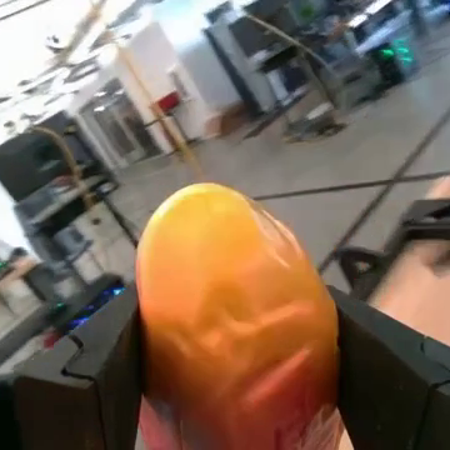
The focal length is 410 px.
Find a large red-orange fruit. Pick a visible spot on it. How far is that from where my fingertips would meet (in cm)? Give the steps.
Where the fingertips would meet: at (234, 299), depth ~ 11.0 cm
Large red-orange fruit: at (239, 318), depth ~ 8.0 cm
Forward = object depth - fingertip depth = 8.0 - 11.0 = -3.0 cm
Right of the fingertips ~ -0.2 cm
Down from the fingertips ~ -0.1 cm
Distance = sqrt(forward**2 + right**2 + down**2) = sqrt((-3.0)**2 + (-0.2)**2 + (-0.1)**2) = 3.0 cm
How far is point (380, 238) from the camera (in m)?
2.21
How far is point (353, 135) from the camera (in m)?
3.84
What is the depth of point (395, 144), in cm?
313.9
